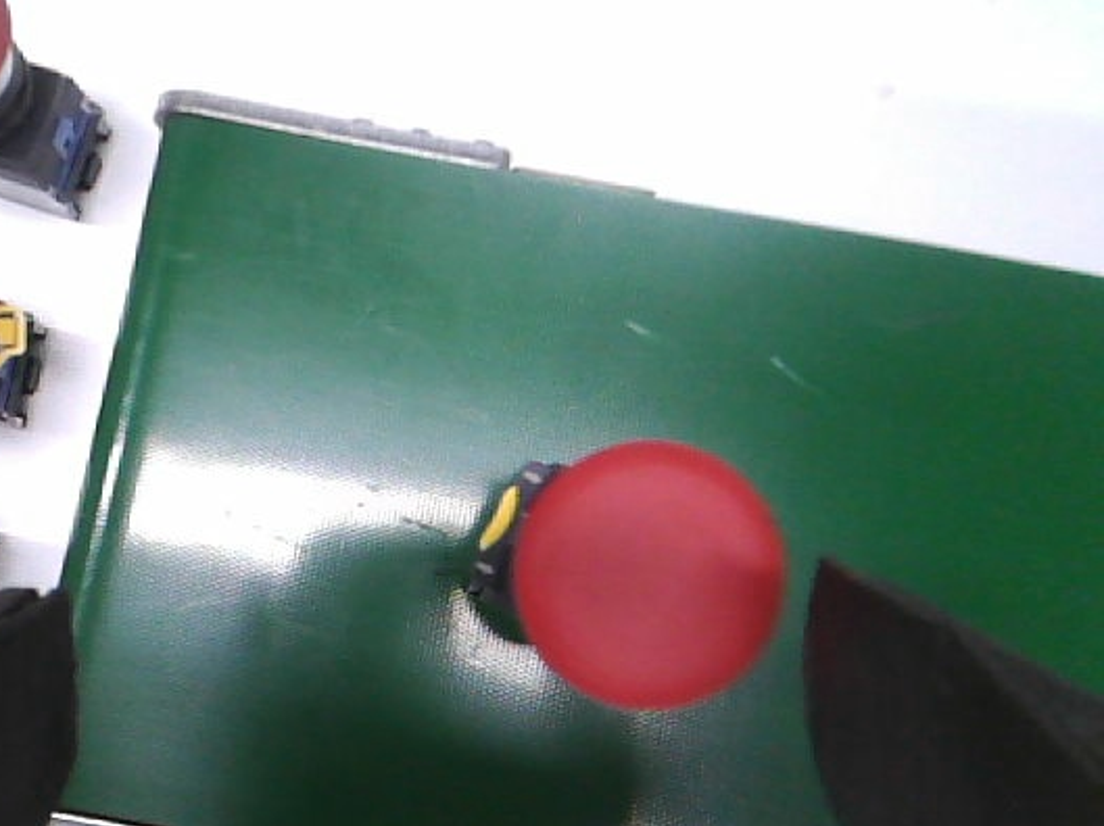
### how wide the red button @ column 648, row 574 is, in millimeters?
41 millimeters

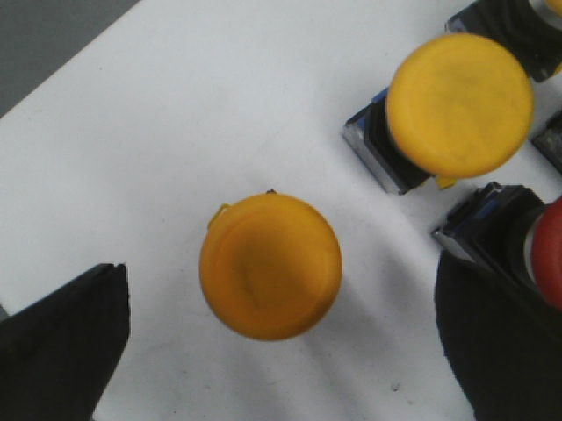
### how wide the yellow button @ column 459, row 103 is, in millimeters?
38 millimeters

